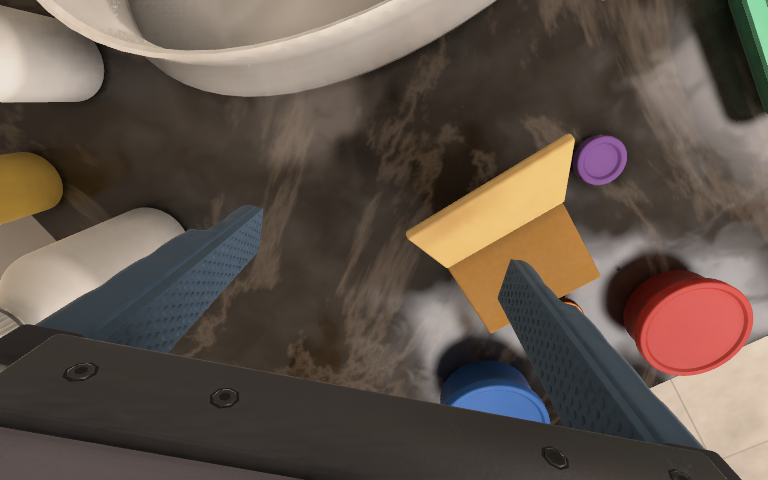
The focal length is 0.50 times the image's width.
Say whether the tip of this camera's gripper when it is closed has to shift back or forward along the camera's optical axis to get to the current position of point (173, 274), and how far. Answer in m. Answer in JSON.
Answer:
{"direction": "back", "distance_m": 0.085}

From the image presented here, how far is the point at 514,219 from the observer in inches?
10.78

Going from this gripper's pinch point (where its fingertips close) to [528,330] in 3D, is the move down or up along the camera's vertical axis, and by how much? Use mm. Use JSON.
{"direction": "down", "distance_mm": 31}

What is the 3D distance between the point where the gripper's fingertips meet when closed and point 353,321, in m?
0.202

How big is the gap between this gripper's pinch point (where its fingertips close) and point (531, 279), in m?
0.073

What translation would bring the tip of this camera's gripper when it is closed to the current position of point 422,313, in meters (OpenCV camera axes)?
(0.038, 0.064, 0.181)

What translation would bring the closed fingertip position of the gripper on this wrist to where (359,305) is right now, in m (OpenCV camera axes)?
(-0.024, 0.056, 0.179)

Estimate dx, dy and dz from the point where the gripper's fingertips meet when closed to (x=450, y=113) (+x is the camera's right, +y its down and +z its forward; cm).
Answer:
(5.4, -11.1, 11.8)

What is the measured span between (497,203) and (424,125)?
0.128 metres

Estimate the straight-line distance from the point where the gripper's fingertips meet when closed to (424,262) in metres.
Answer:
0.167

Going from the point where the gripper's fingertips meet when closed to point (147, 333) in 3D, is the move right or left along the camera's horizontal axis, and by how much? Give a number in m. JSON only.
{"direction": "left", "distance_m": 0.065}

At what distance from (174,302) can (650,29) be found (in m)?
0.369

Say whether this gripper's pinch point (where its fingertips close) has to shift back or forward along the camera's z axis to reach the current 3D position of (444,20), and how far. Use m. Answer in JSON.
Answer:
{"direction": "forward", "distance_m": 0.059}

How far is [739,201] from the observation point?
34.5 cm

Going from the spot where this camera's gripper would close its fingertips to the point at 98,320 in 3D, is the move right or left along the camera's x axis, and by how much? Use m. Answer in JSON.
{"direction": "left", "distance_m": 0.068}

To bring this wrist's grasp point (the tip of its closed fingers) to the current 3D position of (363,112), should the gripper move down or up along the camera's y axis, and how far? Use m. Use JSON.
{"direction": "up", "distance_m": 0.113}

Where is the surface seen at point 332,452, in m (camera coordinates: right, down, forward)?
(-0.008, 0.033, 0.062)

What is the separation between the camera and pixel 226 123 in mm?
333

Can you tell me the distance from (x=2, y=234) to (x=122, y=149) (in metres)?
0.515

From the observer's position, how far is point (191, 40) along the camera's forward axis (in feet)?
1.003
